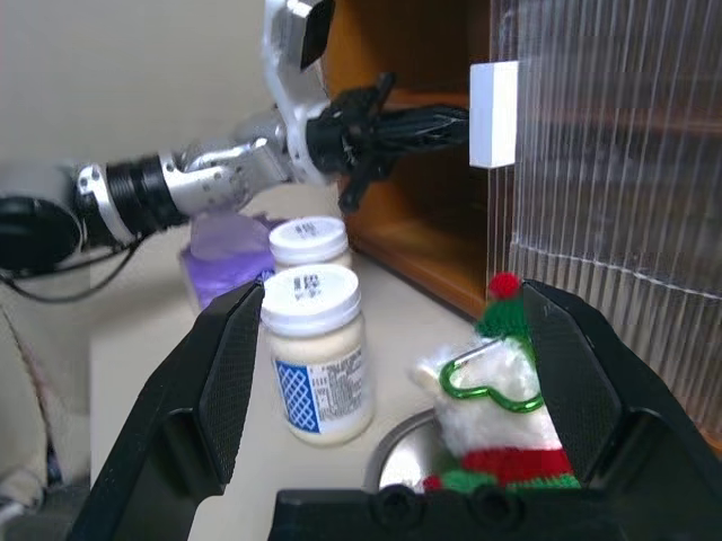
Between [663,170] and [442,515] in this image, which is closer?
[442,515]

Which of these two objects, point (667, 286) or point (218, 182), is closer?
point (667, 286)

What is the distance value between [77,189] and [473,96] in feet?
0.912

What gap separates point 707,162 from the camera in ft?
0.604

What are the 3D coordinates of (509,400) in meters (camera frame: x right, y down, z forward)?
(0.059, 0.049, 0.167)

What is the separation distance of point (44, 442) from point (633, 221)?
4.482ft

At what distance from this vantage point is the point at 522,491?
61 millimetres

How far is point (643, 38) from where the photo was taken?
0.628 feet

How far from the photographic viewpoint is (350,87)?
0.417 meters

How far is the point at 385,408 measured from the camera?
28.7cm

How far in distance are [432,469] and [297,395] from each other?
0.267 ft

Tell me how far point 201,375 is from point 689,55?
0.220m

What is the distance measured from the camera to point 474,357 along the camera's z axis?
0.183 m

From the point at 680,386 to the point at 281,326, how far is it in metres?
0.209

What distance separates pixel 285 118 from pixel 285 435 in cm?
20.8

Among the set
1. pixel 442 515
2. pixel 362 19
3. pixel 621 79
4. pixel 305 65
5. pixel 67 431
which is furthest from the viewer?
pixel 67 431

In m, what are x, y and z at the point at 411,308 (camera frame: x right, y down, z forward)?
(0.050, 0.034, 0.389)

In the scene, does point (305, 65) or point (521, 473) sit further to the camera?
point (305, 65)

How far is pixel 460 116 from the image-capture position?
26.9 centimetres

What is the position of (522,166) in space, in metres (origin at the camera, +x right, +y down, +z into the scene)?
(0.100, -0.061, 0.263)

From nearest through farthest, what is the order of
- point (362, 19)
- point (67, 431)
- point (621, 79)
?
point (621, 79)
point (362, 19)
point (67, 431)

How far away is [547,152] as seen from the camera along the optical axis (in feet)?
0.810

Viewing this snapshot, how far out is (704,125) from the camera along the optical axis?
18.1 centimetres
